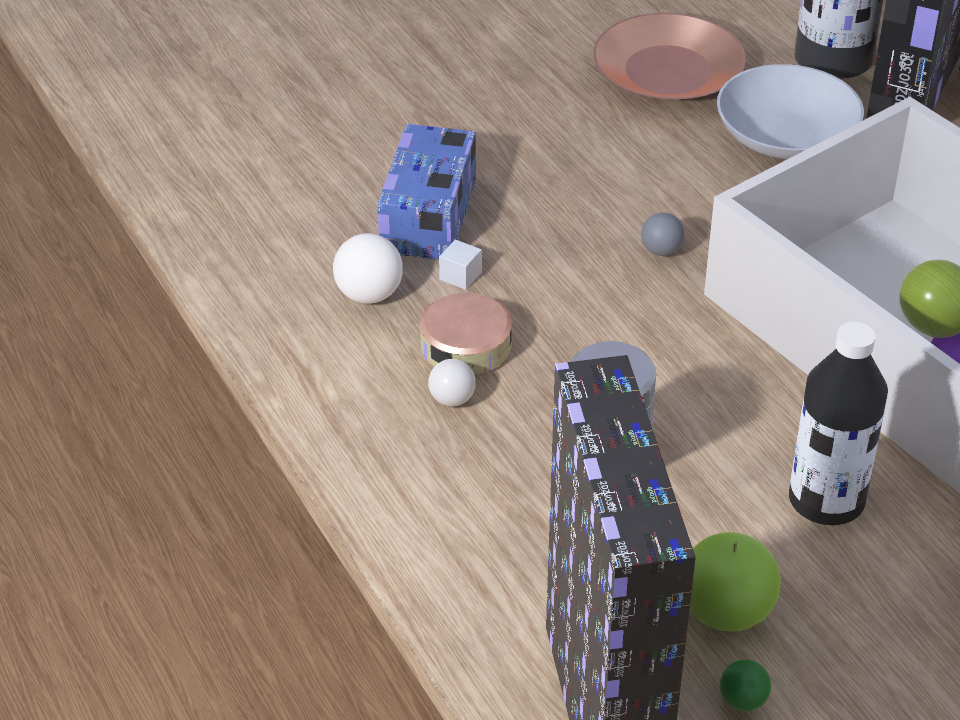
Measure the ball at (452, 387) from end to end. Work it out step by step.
True size ≈ 4.1 cm
Edges: (452, 359), (452, 405)
Size in pixels = 405 − 359 = 46 px
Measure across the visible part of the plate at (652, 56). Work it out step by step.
True size ≈ 16.7 cm
Edges: (593, 56), (744, 56)
Size in pixels = 744 − 593 = 151 px
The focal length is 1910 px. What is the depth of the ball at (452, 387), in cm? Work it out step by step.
Depth = focal length × true size / size in pixels = 1910 × 4.1 / 46 = 170.2 cm
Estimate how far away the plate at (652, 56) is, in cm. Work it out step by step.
Depth = focal length × true size / size in pixels = 1910 × 16.7 / 151 = 211.2 cm
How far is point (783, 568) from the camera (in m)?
1.592
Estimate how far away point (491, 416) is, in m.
1.723
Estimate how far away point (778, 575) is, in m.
1.519
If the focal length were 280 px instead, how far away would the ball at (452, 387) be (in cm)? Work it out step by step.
Depth = focal length × true size / size in pixels = 280 × 4.1 / 46 = 25.0 cm
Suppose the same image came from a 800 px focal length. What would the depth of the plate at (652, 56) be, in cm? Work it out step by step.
Depth = focal length × true size / size in pixels = 800 × 16.7 / 151 = 88.5 cm
